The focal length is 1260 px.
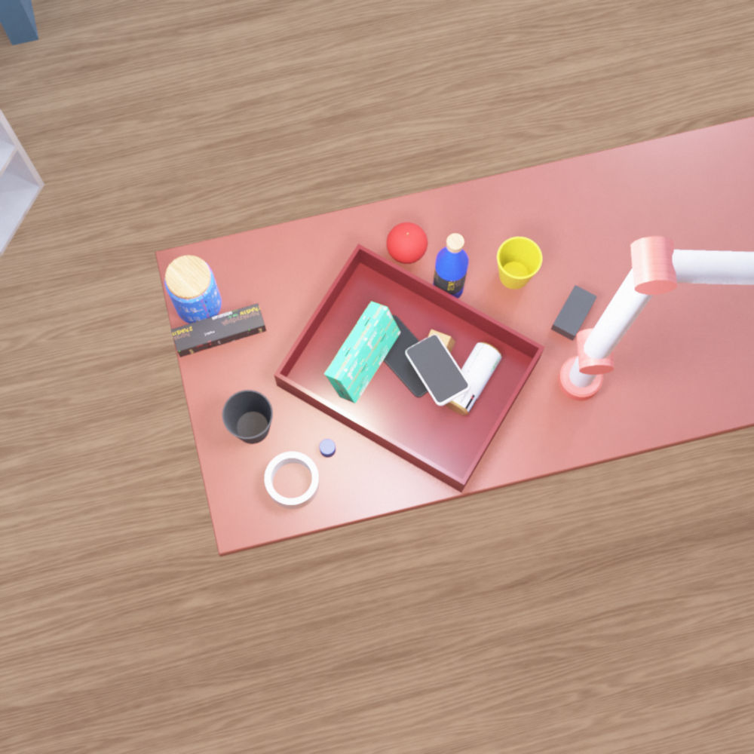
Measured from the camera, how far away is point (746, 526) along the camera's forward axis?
3.22 m

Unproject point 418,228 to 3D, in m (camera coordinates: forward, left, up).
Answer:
(2.400, -0.080, 0.283)

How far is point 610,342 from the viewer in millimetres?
2079

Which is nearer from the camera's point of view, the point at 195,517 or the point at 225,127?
the point at 195,517

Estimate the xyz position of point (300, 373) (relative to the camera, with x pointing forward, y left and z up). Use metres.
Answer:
(2.380, 0.144, 0.006)

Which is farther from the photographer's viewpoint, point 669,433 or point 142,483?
point 142,483

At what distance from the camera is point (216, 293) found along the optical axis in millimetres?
2349

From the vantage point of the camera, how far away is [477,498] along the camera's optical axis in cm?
324.2

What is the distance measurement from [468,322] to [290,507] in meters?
0.49

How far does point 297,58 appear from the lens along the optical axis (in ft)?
11.80

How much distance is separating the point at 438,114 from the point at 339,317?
1320mm

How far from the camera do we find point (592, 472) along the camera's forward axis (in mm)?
3261

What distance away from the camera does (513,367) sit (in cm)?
238.4

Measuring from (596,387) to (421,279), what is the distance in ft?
1.25

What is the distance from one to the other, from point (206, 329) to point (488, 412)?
55.2 centimetres

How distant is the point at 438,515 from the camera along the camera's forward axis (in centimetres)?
322.9

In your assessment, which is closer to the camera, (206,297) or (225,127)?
(206,297)
